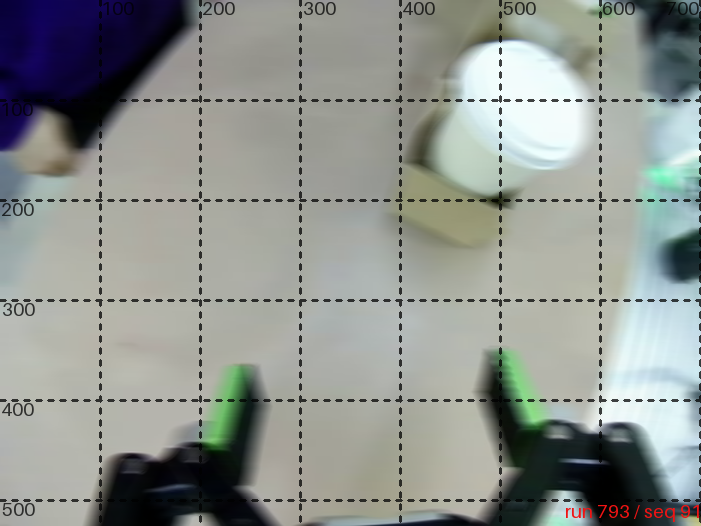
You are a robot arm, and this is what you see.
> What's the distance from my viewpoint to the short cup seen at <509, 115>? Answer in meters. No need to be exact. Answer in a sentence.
Along the camera's viewing axis, the short cup seen at <509, 115> is 0.20 m out.
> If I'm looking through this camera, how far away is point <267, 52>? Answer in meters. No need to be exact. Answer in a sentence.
From the viewpoint of this photo, point <267, 52> is 0.43 m away.
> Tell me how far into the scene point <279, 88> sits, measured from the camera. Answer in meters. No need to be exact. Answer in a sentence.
The depth of point <279, 88> is 0.41 m.
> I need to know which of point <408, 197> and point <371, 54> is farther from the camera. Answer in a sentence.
From the camera's viewpoint, the farther of point <408, 197> and point <371, 54> is point <371, 54>.
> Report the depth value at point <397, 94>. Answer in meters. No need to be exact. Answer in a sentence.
Looking through the camera, point <397, 94> is about 0.41 m away.
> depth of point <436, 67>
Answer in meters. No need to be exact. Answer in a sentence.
Point <436, 67> has a depth from the camera of 0.43 m.
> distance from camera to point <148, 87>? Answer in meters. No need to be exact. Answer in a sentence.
Point <148, 87> is at a depth of 0.41 m.
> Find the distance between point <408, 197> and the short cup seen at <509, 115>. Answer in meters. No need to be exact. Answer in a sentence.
Going straight from point <408, 197> to the short cup seen at <509, 115> covers 0.14 m.
